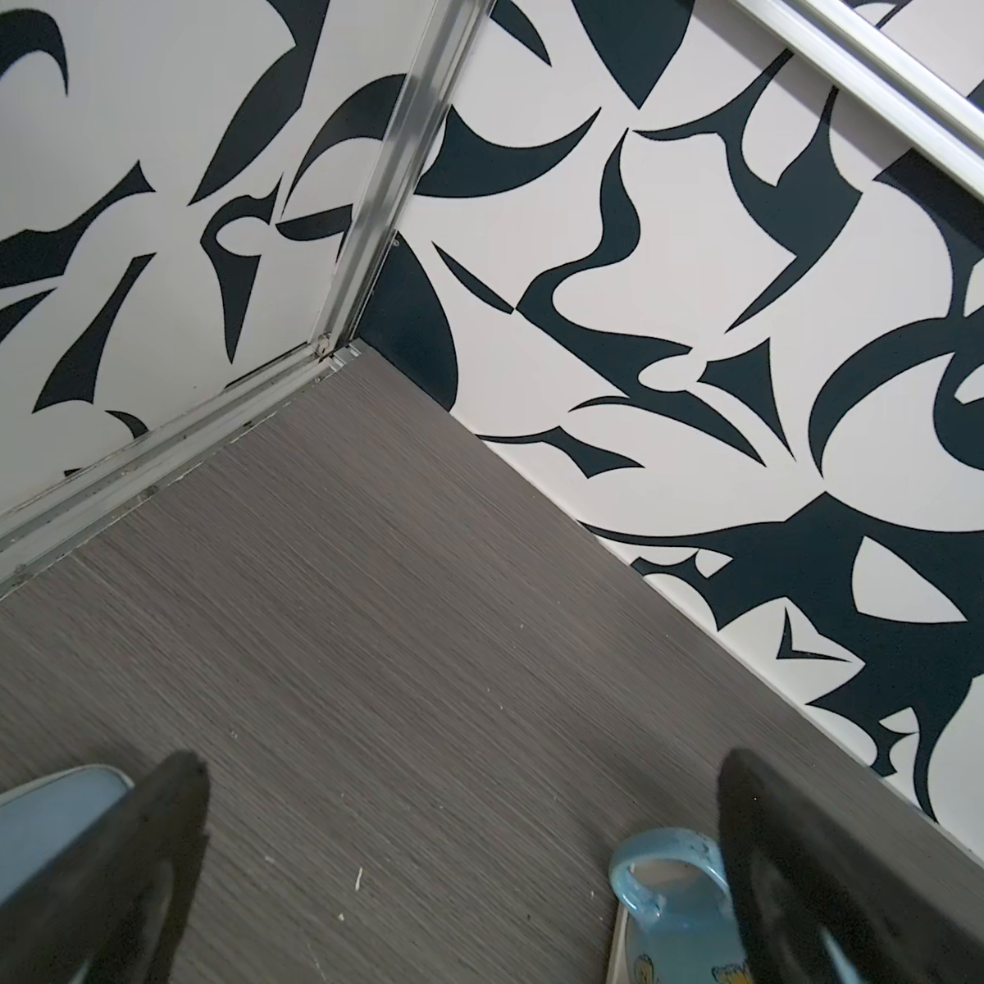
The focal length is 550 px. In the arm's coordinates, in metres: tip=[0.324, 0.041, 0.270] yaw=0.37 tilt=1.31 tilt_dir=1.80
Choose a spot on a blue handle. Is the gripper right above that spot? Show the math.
Blue handle: at (658, 845)
Going straight down, the gripper lands at: (181, 978)
Error right in the picture ≈ 0.236 m
Error up in the picture ≈ 0.058 m
Picture right, in the arm's axes = (cos(yaw), sin(yaw)) = (cos(0.37), sin(0.37)) = (0.932, 0.362)
Picture up, in the arm's axes = (-sin(yaw), cos(yaw)) = (-0.362, 0.932)
Move = error right * picture right + error up * picture up = 0.236 * (0.932, 0.362) + 0.058 * (-0.362, 0.932) = (0.199, 0.139) m
Target = tip + move = (0.324, 0.041) + (0.199, 0.139) = (0.523, 0.180) m
Distance to move = sqrt(0.199^2 + 0.139^2) = 0.243 m
Lined up (within 0.02 m)? 0.243 >= 0.02, so no
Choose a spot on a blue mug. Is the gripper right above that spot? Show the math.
Blue mug: at (685, 945)
Going straight down, the gripper lands at: (181, 978)
Error right in the picture ≈ 0.262 m
Error up in the picture ≈ 0.020 m
Picture right, in the arm's axes = (cos(yaw), sin(yaw)) = (cos(0.37), sin(0.37)) = (0.932, 0.362)
Picture up, in the arm's axes = (-sin(yaw), cos(yaw)) = (-0.362, 0.932)
Move = error right * picture right + error up * picture up = 0.262 * (0.932, 0.362) + 0.020 * (-0.362, 0.932) = (0.237, 0.113) m
Target = tip + move = (0.324, 0.041) + (0.237, 0.113) = (0.561, 0.154) m
Distance to move = sqrt(0.237^2 + 0.113^2) = 0.263 m
Lined up (within 0.02 m)? 0.263 >= 0.02, so no
